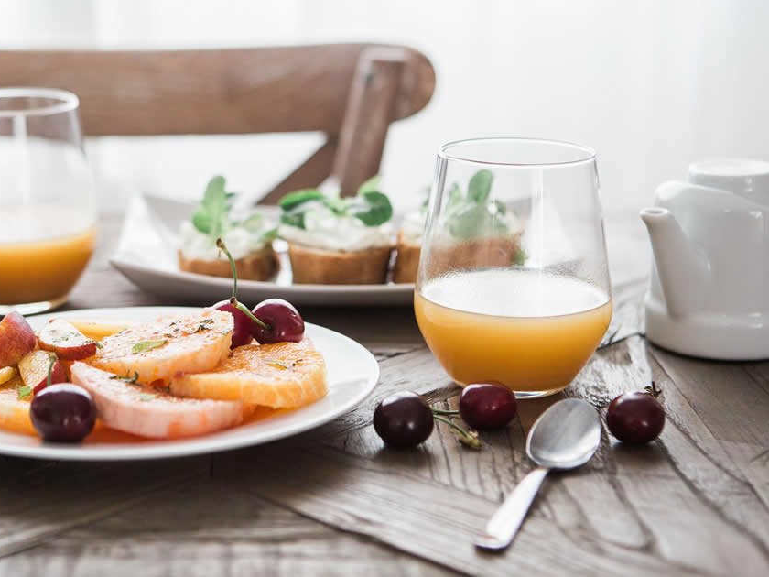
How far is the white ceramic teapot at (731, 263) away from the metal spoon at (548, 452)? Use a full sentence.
The white ceramic teapot at (731, 263) and the metal spoon at (548, 452) sit about 19.4cm from each other.
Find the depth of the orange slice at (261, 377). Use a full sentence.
Along the camera's viewing axis, the orange slice at (261, 377) is 71.7cm out.
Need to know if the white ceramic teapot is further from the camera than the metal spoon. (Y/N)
Y.
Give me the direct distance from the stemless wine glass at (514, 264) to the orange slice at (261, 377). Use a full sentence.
The estimated distance from the orange slice at (261, 377) to the stemless wine glass at (514, 264) is 13.6cm.
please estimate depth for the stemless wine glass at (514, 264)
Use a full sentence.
The stemless wine glass at (514, 264) sits 76.3cm from the camera.
